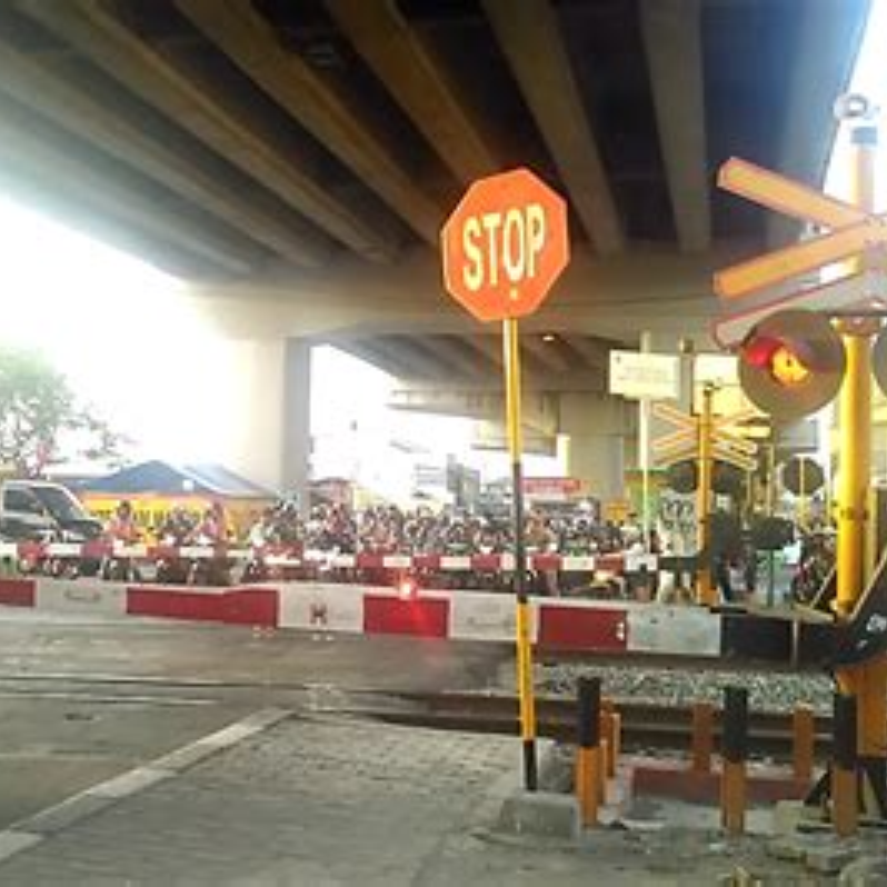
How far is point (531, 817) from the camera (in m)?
7.039
